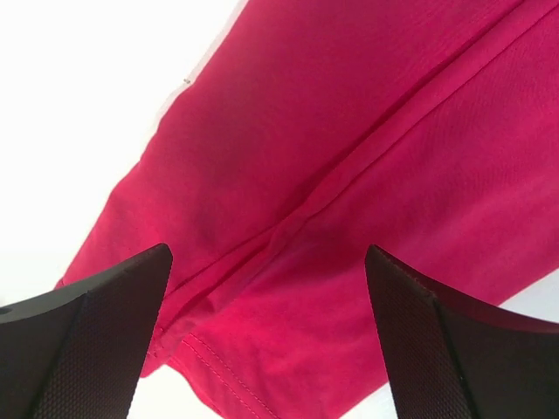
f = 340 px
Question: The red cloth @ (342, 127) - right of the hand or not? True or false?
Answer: true

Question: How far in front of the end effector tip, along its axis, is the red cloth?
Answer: approx. 40 mm

